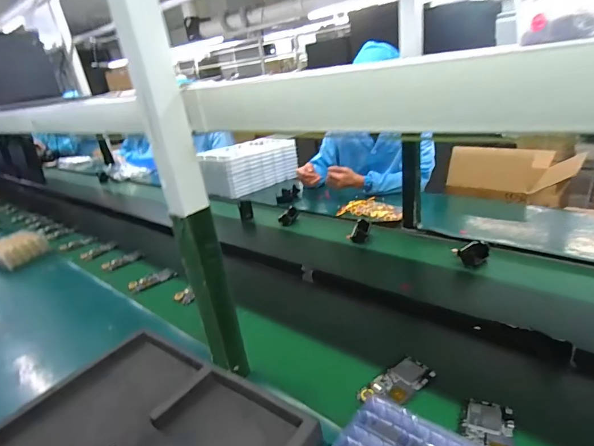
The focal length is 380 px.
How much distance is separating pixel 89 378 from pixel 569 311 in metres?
0.92

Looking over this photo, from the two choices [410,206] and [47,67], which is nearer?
[410,206]

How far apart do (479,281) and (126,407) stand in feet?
2.56

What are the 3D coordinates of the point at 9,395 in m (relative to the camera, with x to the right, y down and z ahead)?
(-0.548, 0.330, 0.721)

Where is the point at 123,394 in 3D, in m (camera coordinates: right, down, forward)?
(-0.308, 0.304, 0.664)

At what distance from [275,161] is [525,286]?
3.950 ft

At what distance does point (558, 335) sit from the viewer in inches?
29.46

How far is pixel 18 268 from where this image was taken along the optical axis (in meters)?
1.24

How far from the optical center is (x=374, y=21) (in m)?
2.55

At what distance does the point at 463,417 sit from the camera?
51.2 cm

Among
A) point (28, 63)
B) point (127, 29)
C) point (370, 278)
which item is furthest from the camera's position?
point (28, 63)

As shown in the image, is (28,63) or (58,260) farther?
(28,63)

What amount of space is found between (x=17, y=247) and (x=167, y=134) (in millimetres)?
1101

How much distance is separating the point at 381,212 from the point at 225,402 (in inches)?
31.87

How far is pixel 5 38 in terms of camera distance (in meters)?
1.80

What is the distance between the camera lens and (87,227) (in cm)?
189.5

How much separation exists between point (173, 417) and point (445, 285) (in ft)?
2.17

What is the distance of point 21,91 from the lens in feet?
6.24

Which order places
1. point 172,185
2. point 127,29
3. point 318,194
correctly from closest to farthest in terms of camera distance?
point 127,29 → point 172,185 → point 318,194

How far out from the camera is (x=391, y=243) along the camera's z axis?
3.363 feet

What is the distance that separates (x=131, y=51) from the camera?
433mm

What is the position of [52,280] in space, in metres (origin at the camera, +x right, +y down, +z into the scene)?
(-0.796, 0.189, 1.248)
